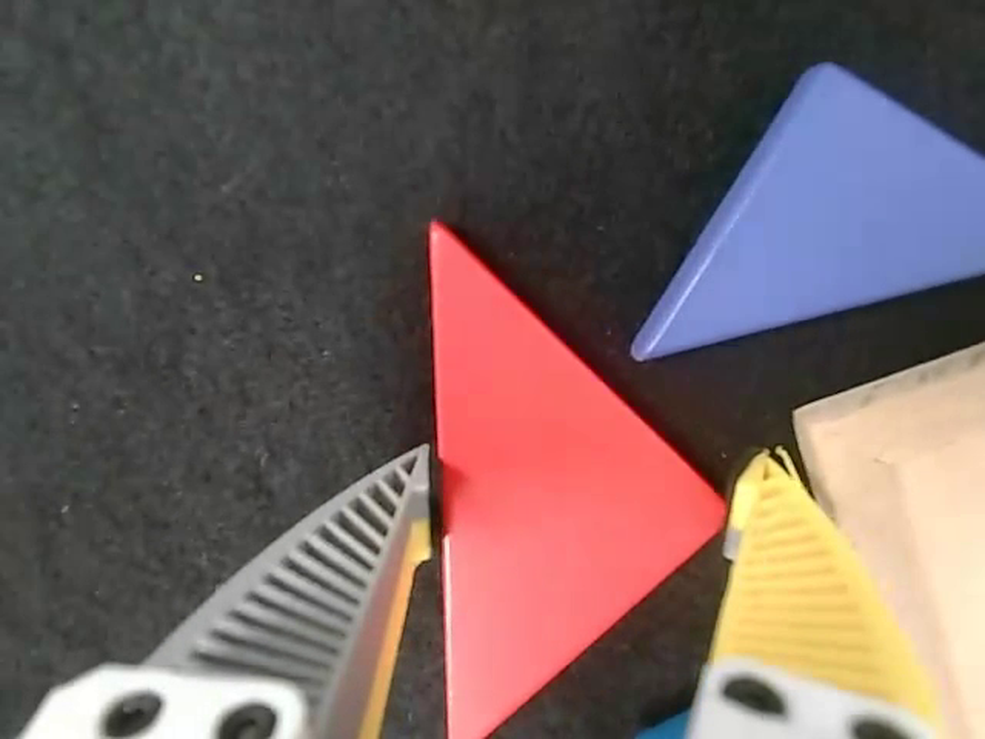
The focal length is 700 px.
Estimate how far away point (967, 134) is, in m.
0.10
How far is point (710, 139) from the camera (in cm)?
9.8
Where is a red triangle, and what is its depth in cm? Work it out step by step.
Location: (531, 539)
Edges: (440, 481), (695, 471)
Size in pixels = √((695 - 440)² + (481 - 471)²) = 255 px
Actual size ≈ 4.0 cm
Distance = focal length × actual size / size in pixels = 700 × 4.0 / 255 = 11.0 cm
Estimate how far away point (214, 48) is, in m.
0.10
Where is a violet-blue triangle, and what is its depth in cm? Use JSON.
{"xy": [831, 216], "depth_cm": 9.7}
